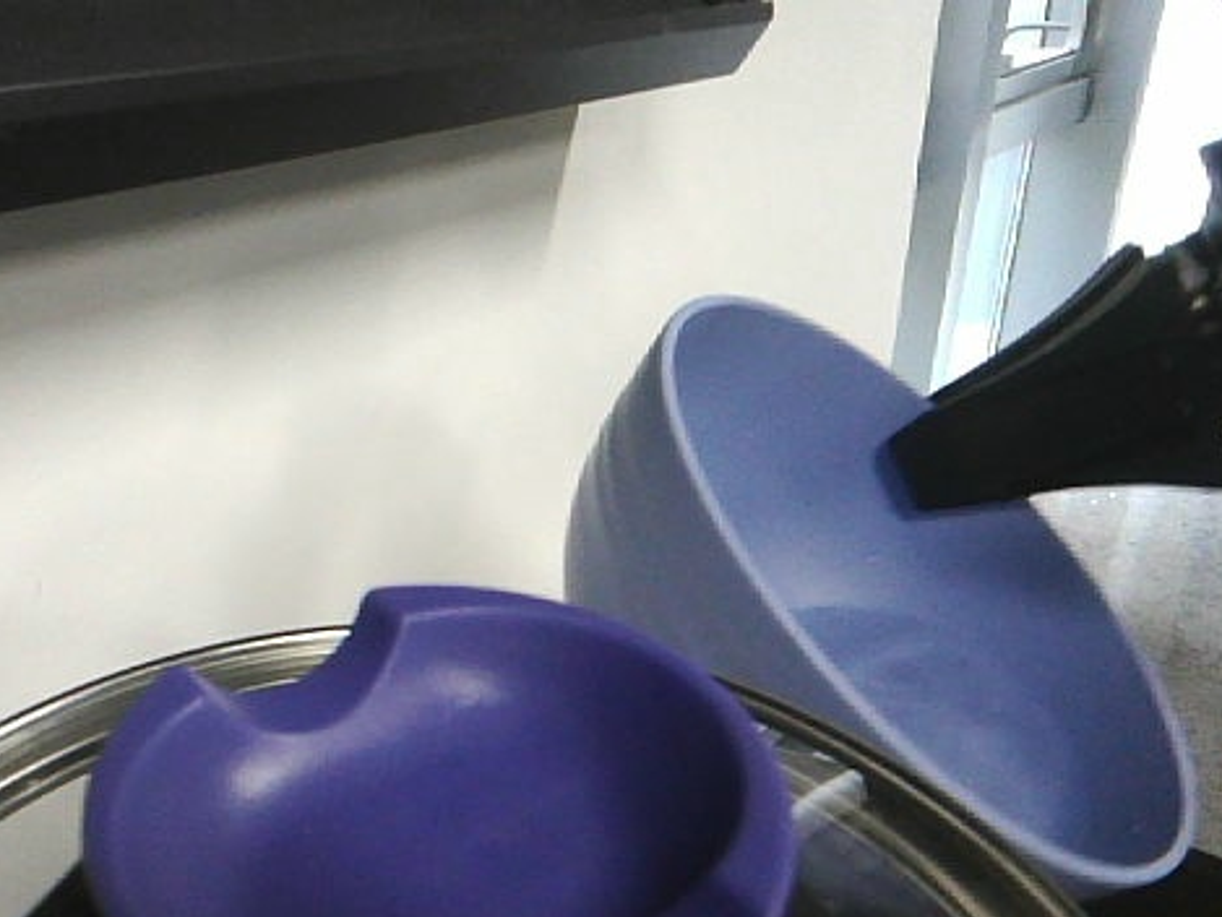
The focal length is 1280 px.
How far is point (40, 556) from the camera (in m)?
0.346
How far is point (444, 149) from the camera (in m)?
0.432
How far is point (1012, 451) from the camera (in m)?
0.336
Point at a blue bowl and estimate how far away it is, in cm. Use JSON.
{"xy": [736, 571], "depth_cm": 22.4}
